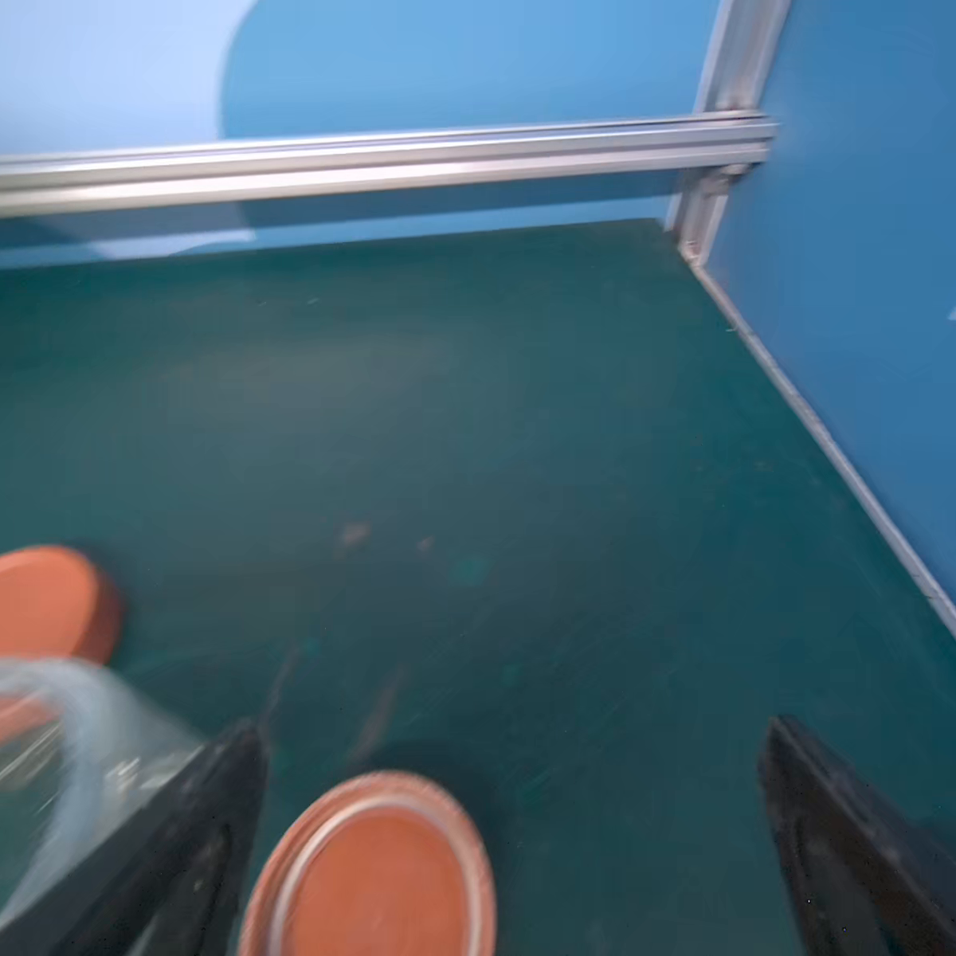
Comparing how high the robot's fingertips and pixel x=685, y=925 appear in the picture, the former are higher.
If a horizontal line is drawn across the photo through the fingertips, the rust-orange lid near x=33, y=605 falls above it.
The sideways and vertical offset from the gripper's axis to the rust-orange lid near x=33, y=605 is 221 millimetres to the left and 86 millimetres down.
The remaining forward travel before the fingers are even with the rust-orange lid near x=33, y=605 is 131 millimetres.
